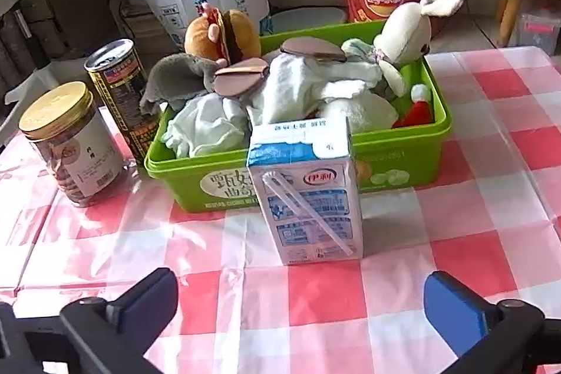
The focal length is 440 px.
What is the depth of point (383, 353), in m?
0.26
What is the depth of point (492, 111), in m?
0.41
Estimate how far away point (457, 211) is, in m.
0.34
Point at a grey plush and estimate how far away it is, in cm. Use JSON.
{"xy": [175, 75], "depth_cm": 39.5}
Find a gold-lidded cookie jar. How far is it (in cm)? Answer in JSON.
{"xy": [72, 142], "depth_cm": 38.3}
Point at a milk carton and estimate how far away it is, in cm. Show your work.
Position in the image: (309, 190)
Endpoints: (257, 198), (356, 185)
Span in the image = sqrt((356 - 257)^2 + (198 - 185)^2) = 100 px
Actual span: about 6.3 cm
Distance = focal length * actual span / span in the image = 440 * 6.3 / 100 = 27.7 cm
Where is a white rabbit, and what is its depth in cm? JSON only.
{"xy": [406, 33], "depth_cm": 36.3}
